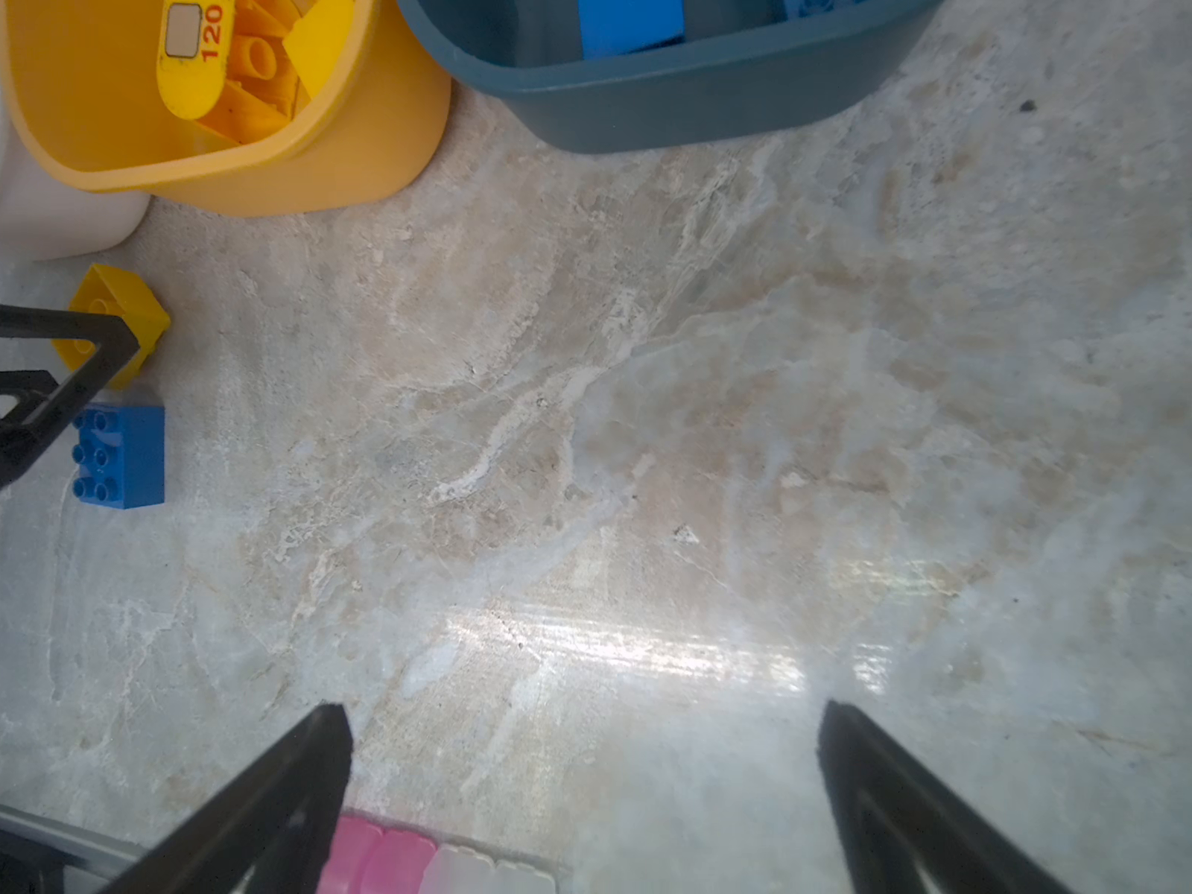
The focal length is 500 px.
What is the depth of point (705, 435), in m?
0.186
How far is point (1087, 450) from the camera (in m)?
0.155
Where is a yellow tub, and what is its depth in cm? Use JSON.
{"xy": [103, 135], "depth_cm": 20.4}
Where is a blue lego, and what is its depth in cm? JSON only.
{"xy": [118, 451], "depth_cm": 24.5}
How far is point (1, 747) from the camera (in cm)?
31.7
